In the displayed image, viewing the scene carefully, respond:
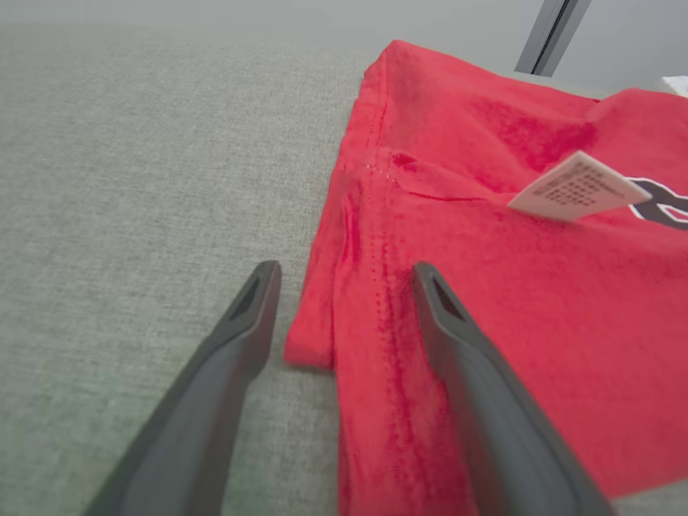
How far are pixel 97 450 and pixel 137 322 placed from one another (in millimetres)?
34

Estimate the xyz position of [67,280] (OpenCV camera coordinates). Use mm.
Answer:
(-88, 7, 113)

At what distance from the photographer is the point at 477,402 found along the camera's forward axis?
6.6 centimetres

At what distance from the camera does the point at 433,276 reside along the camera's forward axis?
9.5cm

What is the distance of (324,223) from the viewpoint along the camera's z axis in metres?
0.127

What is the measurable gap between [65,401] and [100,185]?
0.283ft

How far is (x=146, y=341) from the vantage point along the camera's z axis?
10.2 cm

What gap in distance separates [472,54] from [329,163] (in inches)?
20.49

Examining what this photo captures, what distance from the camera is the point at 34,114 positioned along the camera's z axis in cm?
17.4

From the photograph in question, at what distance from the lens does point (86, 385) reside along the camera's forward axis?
0.308 ft

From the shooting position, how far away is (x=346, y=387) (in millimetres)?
90

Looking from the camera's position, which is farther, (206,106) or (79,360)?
(206,106)

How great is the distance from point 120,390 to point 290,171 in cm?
10.1

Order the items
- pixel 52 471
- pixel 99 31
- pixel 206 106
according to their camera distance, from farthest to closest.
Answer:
pixel 99 31, pixel 206 106, pixel 52 471

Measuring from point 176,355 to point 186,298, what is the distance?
0.018 metres

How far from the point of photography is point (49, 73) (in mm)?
208

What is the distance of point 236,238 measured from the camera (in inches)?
5.01

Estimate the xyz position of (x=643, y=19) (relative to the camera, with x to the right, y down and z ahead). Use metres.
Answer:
(0.447, -0.355, 0.468)

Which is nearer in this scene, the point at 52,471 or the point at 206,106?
the point at 52,471

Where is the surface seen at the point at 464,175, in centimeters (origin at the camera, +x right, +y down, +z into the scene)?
(5.3, -3.6, 15.0)

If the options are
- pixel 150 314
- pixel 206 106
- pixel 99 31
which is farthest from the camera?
pixel 99 31
